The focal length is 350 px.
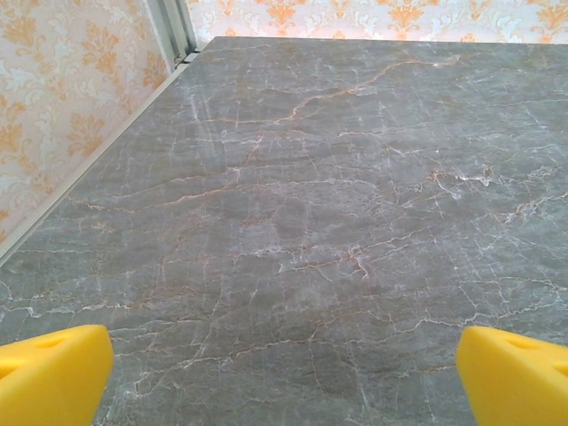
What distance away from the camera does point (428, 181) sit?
23.8 centimetres

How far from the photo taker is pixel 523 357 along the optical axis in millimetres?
72

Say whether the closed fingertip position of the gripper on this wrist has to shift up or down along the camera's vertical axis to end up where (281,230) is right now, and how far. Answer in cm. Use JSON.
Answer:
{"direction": "up", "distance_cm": 2.4}

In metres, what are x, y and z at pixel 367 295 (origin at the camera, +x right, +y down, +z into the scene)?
(0.047, 0.044, 0.187)

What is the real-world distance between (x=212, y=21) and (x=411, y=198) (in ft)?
1.206

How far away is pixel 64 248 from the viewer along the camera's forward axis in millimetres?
231

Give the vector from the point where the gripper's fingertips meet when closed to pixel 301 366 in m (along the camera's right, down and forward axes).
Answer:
(0.009, 0.038, 0.073)

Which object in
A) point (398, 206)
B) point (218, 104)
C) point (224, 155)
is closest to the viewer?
point (398, 206)

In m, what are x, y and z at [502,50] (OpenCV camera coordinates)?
(0.225, -0.165, 0.349)

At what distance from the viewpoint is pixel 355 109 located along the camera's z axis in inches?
11.95

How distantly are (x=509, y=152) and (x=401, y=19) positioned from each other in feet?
0.711

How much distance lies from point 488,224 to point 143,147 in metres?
0.266

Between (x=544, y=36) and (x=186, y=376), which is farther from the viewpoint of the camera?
(x=544, y=36)

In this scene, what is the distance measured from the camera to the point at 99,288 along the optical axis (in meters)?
0.207

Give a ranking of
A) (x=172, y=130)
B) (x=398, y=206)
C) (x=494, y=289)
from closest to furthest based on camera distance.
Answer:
(x=494, y=289), (x=398, y=206), (x=172, y=130)

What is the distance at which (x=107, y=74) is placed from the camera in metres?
0.382

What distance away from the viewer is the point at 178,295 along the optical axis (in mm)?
199

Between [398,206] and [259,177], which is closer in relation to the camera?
[398,206]

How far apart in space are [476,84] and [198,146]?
253 mm

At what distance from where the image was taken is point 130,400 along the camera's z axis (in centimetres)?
16.4

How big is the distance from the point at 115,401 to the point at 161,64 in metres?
0.421

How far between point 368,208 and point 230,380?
13.2cm

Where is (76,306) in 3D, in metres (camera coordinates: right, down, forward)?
(-0.117, 0.054, 0.200)

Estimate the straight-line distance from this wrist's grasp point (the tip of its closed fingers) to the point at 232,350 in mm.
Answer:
92

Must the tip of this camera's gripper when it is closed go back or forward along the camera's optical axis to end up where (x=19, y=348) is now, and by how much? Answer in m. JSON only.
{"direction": "back", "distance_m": 0.018}

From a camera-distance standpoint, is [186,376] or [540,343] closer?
[540,343]

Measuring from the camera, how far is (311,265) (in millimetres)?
203
